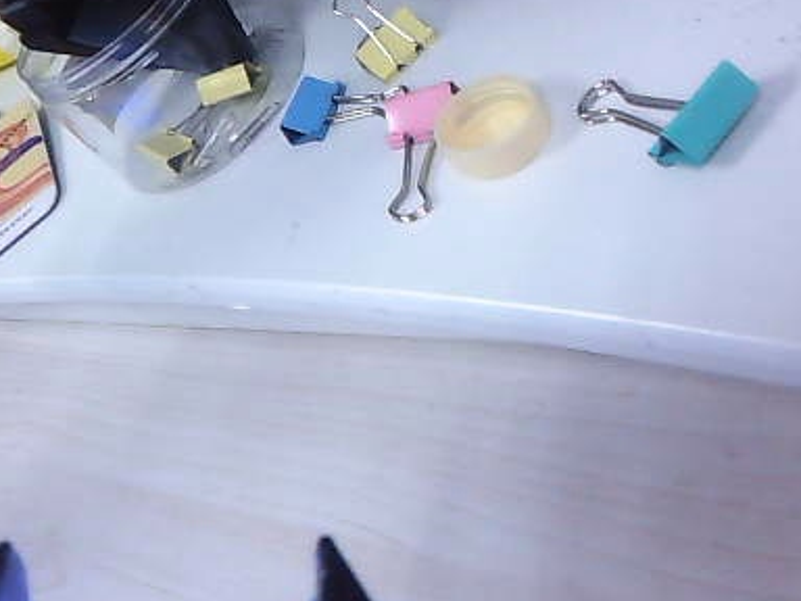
<question>If you subtract the horizontal image position of the teal clip located at 706,117 from that of the pink clip located at 409,113, measured from the left edge, is the result positive?</question>
<answer>No</answer>
<question>To stop the pink clip located at 409,113 from being pushed sideways into the teal clip located at 706,117, which side of the pink clip located at 409,113 should a stopper go on, right or left, as the camera sees it?</question>
<answer>Right</answer>
